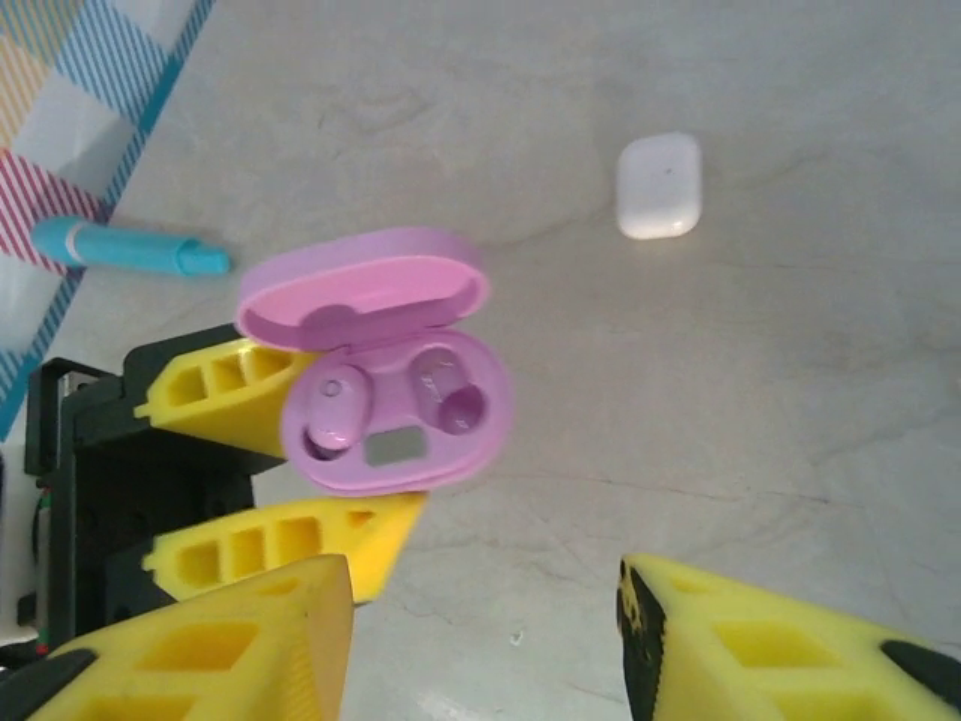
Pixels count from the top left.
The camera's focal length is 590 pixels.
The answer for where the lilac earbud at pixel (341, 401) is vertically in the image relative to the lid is down.
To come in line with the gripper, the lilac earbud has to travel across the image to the right.
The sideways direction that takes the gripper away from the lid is right.
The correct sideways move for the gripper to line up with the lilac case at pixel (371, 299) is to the left.
